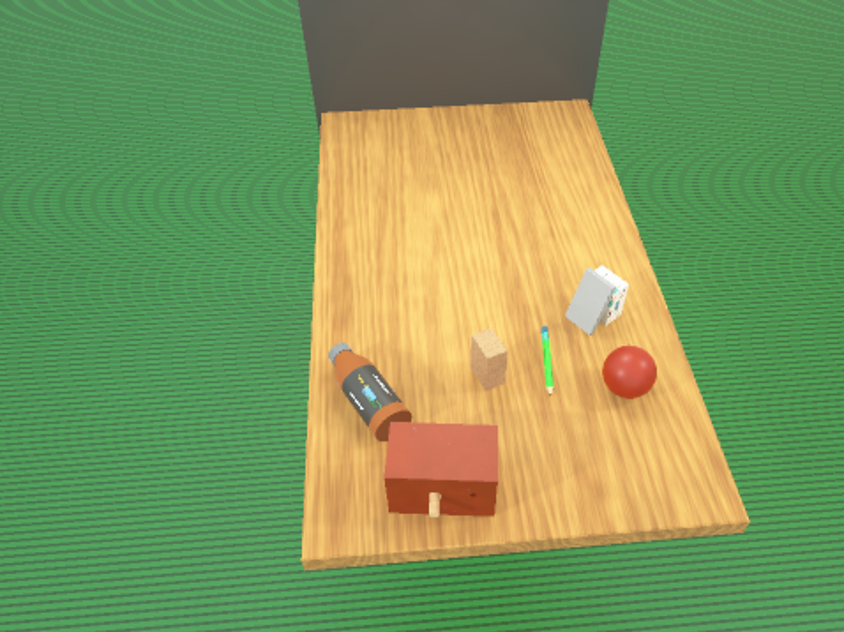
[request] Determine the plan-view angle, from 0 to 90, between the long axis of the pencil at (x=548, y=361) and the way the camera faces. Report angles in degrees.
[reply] 4
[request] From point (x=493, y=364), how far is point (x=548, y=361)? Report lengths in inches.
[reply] 4
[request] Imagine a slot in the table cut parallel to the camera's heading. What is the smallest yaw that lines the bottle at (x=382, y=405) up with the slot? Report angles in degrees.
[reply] 30
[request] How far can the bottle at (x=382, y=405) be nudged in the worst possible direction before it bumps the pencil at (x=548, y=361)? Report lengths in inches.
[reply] 7
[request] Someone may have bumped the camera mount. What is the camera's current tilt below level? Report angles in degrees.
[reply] 48
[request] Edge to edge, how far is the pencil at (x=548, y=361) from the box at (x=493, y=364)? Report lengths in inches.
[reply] 2
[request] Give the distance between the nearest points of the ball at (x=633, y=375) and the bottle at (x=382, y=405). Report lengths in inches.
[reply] 10
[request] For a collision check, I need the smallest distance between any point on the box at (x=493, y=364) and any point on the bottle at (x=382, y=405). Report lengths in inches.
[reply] 4
